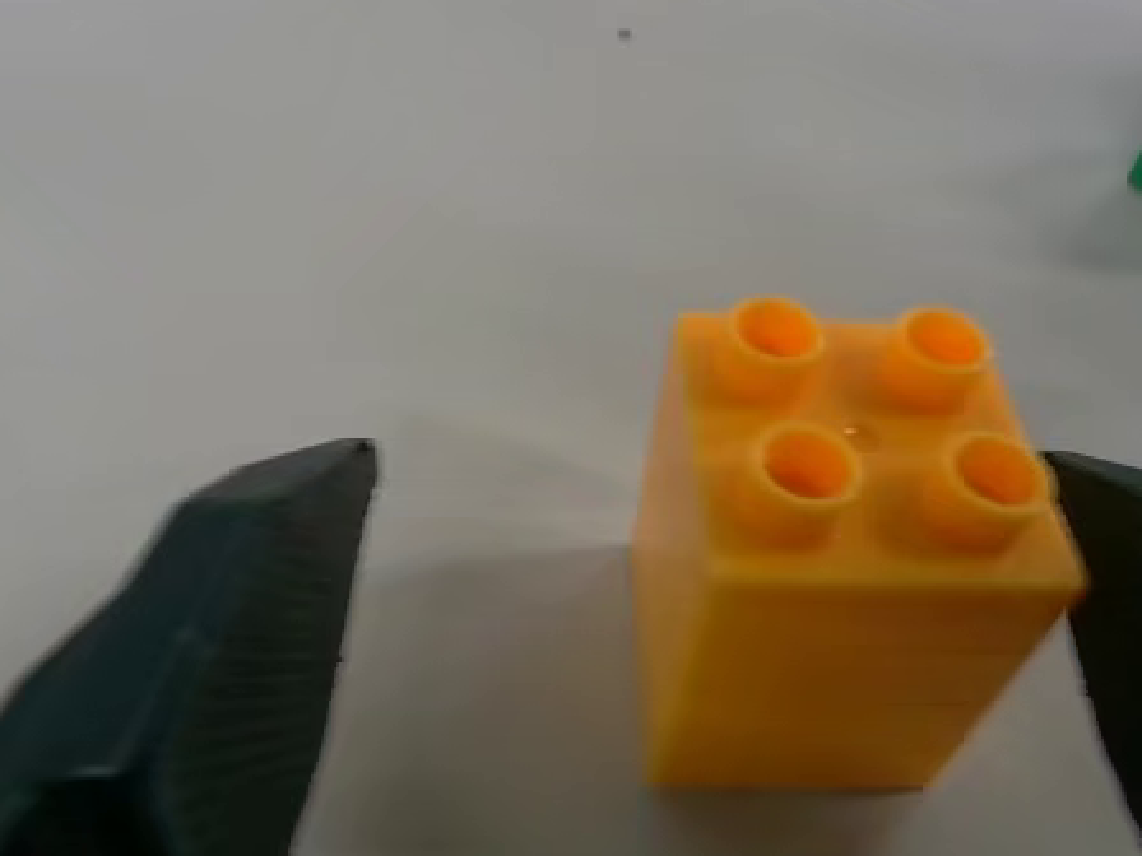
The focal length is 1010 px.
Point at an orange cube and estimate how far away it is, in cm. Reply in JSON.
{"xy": [855, 551], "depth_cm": 7.7}
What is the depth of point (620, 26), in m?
0.21
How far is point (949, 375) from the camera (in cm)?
8.5
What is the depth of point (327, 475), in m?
0.09
